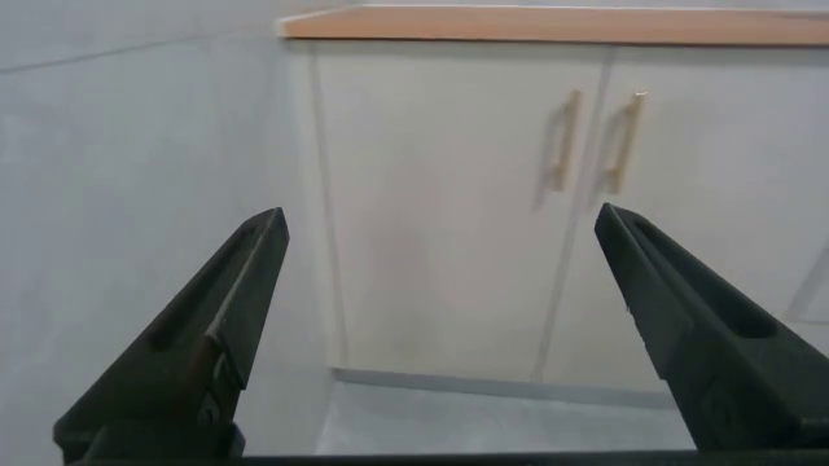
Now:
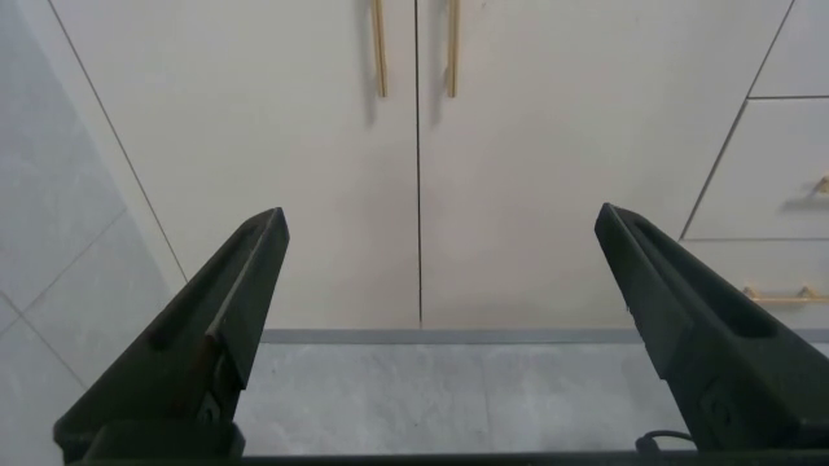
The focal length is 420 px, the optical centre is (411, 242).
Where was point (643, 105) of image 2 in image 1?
[758, 207]
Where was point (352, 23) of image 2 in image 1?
[543, 135]
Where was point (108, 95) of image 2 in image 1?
[333, 171]
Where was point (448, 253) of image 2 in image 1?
[575, 315]
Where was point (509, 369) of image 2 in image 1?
[607, 424]
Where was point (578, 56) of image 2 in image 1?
[711, 168]
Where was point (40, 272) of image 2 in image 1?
[274, 309]
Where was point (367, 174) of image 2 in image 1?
[523, 246]
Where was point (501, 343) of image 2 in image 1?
[596, 400]
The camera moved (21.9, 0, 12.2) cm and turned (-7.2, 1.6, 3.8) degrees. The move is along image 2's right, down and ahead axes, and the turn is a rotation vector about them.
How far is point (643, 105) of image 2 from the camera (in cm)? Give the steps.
Match in image 1: (758, 207)
Lens distortion: too large to triangulate
Depth ~ 49.4 cm
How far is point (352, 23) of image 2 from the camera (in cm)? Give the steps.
Match in image 1: (543, 135)
Lens distortion: small
With the camera's turn undone = (543, 135) rotated by (7.2, -1.6, -3.8) degrees = (526, 69)
Shift in x = 526 - 352 = 174 px
Pixels from centre = 526 - 411 = 115 px
Depth = (focal length * move right - pixels from centre * move ahead) / shift = (420 * 21.9 - 115 * 12.2) / 174 = (9198 - 1403) / 174 = 7795 / 174 = 44.8 cm
